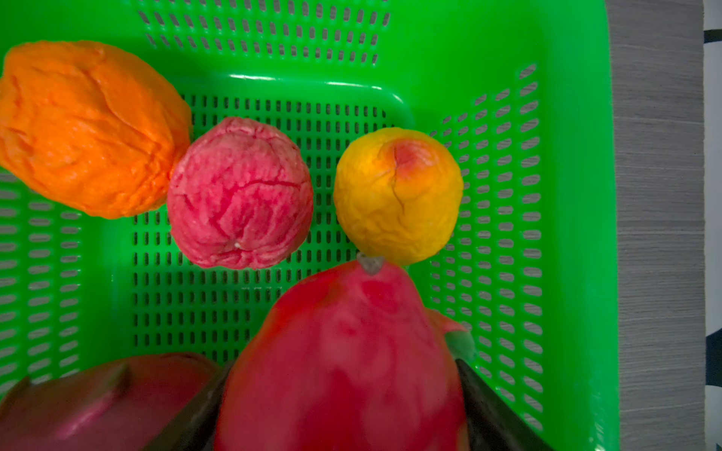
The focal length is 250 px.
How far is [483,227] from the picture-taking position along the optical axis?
134 mm

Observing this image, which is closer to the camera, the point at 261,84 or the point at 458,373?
the point at 458,373

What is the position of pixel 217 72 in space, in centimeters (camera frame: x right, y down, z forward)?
(-9.3, -9.2, 15.9)

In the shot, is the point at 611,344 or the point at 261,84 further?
the point at 261,84

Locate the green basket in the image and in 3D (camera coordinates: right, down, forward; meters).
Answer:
[567,194], at (0.077, -0.011, 0.098)

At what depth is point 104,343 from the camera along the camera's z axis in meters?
0.14

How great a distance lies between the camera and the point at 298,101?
17.0 cm

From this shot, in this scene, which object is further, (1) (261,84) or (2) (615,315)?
(1) (261,84)

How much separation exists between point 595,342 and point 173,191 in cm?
16.6

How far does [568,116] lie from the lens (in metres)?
0.10

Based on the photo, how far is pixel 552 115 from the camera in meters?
0.10

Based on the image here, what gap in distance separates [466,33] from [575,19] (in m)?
0.04

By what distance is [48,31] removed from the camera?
112 mm

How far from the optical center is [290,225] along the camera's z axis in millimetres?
109

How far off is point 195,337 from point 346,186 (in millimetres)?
133

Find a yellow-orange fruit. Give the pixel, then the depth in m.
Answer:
[398, 194], 0.109 m

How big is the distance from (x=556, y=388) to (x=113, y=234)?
237 mm

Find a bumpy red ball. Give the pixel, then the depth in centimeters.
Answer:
(240, 193), 9.6 centimeters

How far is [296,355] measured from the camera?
0.205 ft

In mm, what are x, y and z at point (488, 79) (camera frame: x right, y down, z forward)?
(62, -67, 128)
